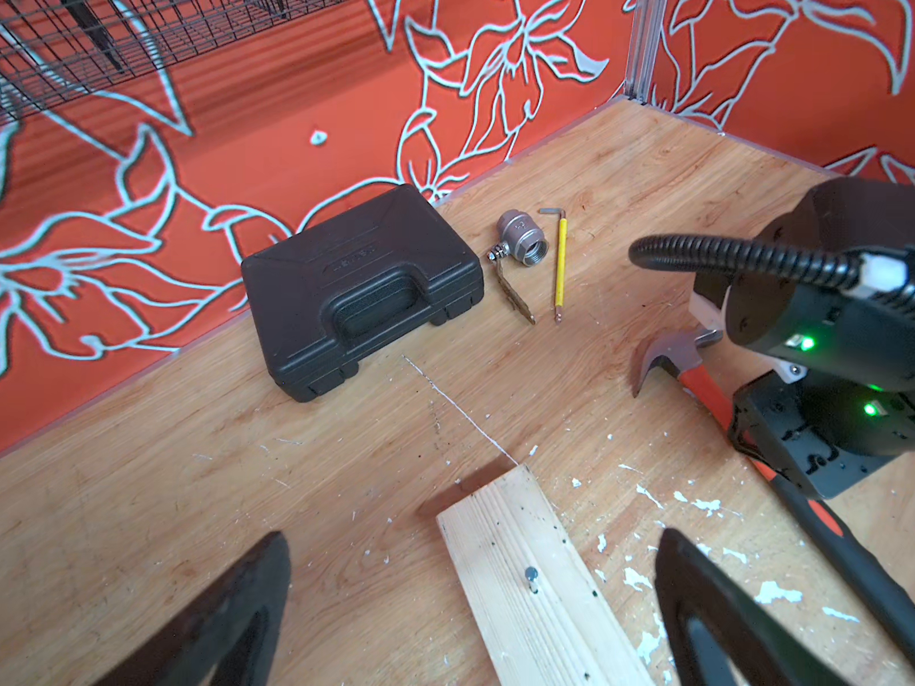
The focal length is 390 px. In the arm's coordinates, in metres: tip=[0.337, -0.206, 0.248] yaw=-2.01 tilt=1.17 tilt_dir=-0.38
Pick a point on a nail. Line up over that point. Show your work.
Nail: at (532, 575)
Where the gripper would land: (514, 626)
Offset right in the picture ≈ 0.013 m
Offset up in the picture ≈ 0.022 m
Picture right, in the arm's axes = (cos(yaw), sin(yaw)) = (cos(-2.01), sin(-2.01)) = (-0.425, -0.905)
Picture up, in the arm's axes = (-sin(yaw), cos(yaw)) = (0.905, -0.425)
Move = offset right × picture right + offset up × picture up = 0.013 × (-0.425, -0.905) + 0.022 × (0.905, -0.425) = (0.014, -0.021) m
Target = tip + move = (0.337, -0.206) + (0.014, -0.021) = (0.351, -0.227) m
Distance to move = √(0.014² + (-0.021)²) = 0.025 m
Already lined up (within 0.02 m)? 0.025 ≥ 0.02, so no
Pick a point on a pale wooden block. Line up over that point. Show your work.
Pale wooden block: at (509, 535)
Where the gripper would land: (514, 626)
Offset right in the picture ≈ 0.000 m
Offset up in the picture ≈ 0.050 m
Picture right, in the arm's axes = (cos(yaw), sin(yaw)) = (cos(-2.01), sin(-2.01)) = (-0.425, -0.905)
Picture up, in the arm's axes = (-sin(yaw), cos(yaw)) = (0.905, -0.425)
Move = offset right × picture right + offset up × picture up = 0.000 × (-0.425, -0.905) + 0.050 × (0.905, -0.425) = (0.045, -0.021) m
Target = tip + move = (0.337, -0.206) + (0.045, -0.021) = (0.382, -0.227) m
Distance to move = √(0.045² + (-0.021)²) = 0.050 m
Already lined up (within 0.02 m)? 0.050 ≥ 0.02, so no
